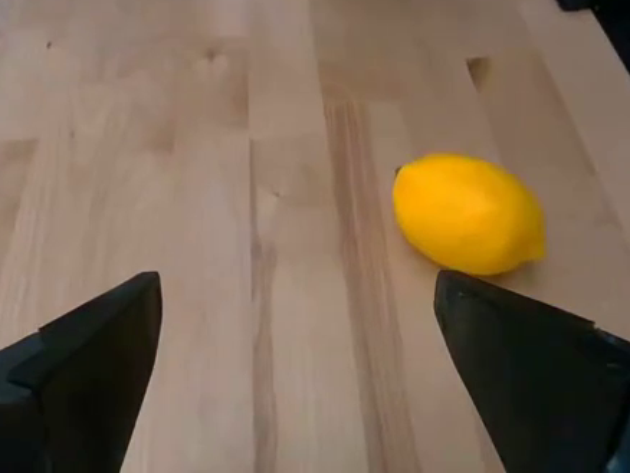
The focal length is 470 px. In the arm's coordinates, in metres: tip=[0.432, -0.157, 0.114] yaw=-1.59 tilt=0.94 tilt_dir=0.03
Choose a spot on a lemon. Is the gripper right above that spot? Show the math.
Lemon: at (468, 214)
Spot straight below the gripper: (296, 407)
Error right in the image ≈ 0.076 m
Error up in the image ≈ 0.065 m
Image right, in the arm's axes = (cos(yaw), sin(yaw)) = (cos(-1.59), sin(-1.59)) = (-0.019, -1.000)
Image up, in the arm's axes = (-sin(yaw), cos(yaw)) = (1.000, -0.019)
Move = error right × image right + error up × image up = 0.076 × (-0.019, -1.000) + 0.065 × (1.000, -0.019) = (0.064, -0.077) m
Target = tip + move = (0.432, -0.157) + (0.064, -0.077) = (0.496, -0.234) m
Length of the move = √(0.064² + (-0.077)²) = 0.100 m
Lined up (within 0.02 m)? 0.100 ≥ 0.02, so no
